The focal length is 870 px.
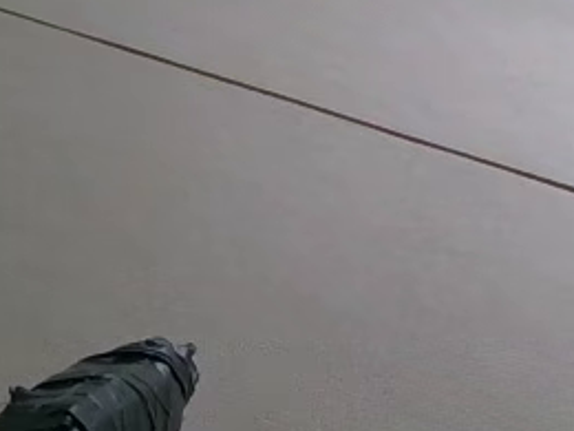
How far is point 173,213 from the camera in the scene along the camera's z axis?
0.199 metres

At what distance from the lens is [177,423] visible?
103 millimetres

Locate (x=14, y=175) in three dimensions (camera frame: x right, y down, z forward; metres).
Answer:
(-0.058, -0.008, 0.197)

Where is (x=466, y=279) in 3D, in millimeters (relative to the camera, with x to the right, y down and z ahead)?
(42, 15, 202)

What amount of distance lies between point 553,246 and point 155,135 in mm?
104

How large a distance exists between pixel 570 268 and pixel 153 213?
0.337 feet

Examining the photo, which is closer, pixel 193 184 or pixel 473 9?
pixel 193 184

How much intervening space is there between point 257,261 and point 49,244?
4.3 centimetres

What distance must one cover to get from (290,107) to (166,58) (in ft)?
0.120

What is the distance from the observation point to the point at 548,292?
20.5cm

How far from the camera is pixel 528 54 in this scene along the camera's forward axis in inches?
12.01

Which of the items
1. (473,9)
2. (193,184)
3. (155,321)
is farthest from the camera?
(473,9)

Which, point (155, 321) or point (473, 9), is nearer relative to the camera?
point (155, 321)

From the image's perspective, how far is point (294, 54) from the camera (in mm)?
265

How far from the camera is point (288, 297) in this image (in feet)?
0.604

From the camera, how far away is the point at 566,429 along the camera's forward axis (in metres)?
0.171

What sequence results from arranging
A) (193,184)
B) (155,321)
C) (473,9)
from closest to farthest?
(155,321) < (193,184) < (473,9)

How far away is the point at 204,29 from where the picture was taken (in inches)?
10.41

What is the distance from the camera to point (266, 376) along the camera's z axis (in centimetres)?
16.6

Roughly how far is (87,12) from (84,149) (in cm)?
6.3

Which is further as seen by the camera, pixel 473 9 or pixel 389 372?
pixel 473 9

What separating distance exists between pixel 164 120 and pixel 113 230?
4.6cm

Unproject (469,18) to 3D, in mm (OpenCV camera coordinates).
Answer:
(66, -71, 318)
